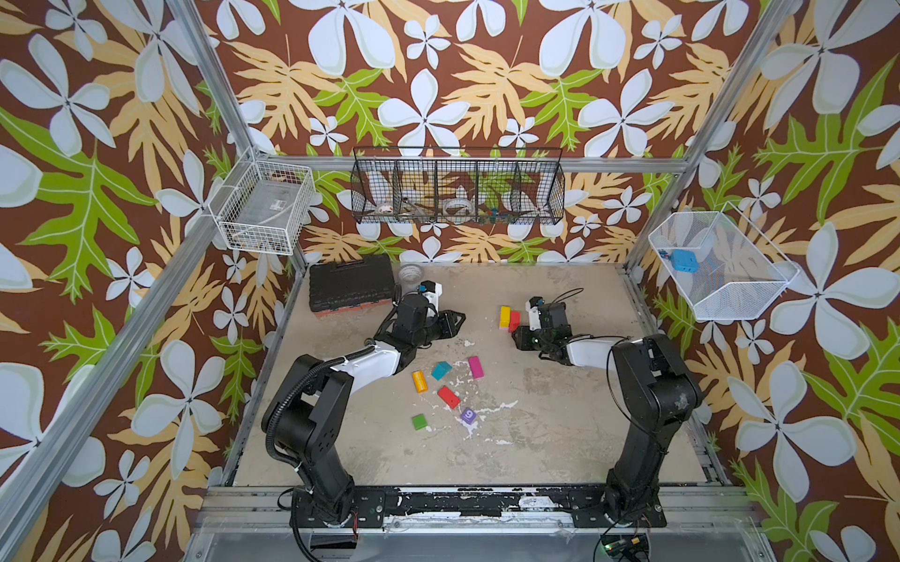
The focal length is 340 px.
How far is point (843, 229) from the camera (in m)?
0.58
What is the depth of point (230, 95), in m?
0.82
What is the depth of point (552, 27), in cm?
72.3
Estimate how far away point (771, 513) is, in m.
0.71
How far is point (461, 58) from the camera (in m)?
0.76
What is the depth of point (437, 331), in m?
0.81
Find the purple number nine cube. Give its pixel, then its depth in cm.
(469, 416), 87.6 cm
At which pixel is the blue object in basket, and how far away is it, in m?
(685, 260), 0.876 m
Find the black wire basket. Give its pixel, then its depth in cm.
(398, 184), 98.5 cm
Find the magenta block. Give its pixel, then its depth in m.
(477, 372), 0.963 m
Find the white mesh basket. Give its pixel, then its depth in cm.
(740, 274), 78.8 cm
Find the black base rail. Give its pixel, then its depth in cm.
(442, 507), 76.4 cm
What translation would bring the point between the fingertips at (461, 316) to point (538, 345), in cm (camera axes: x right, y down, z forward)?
19.9, 7.4, -2.1
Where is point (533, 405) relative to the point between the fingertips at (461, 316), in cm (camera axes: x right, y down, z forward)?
18.9, 23.5, -0.2
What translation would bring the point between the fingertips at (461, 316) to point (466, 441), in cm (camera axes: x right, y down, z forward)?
0.9, 30.8, -6.0
